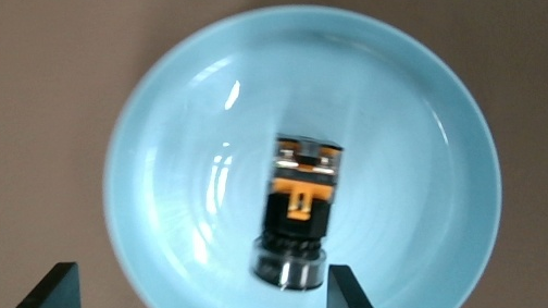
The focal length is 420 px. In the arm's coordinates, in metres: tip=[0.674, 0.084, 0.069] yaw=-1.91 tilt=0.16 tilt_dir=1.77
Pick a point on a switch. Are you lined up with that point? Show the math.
Switch: at (300, 210)
Going straight down, the gripper lands at: (226, 229)
Offset right in the image ≈ 0.038 m
Offset up in the image ≈ 0.022 m
Image right, in the arm's axes = (cos(yaw), sin(yaw)) = (cos(-1.91), sin(-1.91)) = (-0.333, -0.943)
Image up, in the arm's axes = (-sin(yaw), cos(yaw)) = (0.943, -0.333)
Move = offset right × image right + offset up × image up = 0.038 × (-0.333, -0.943) + 0.022 × (0.943, -0.333) = (0.008, -0.043) m
New position = tip + move = (0.674, 0.084) + (0.008, -0.043) = (0.682, 0.041) m
Length of the move = √(0.008² + (-0.043)²) = 0.044 m
Lined up (within 0.02 m)? 0.044 ≥ 0.02, so no
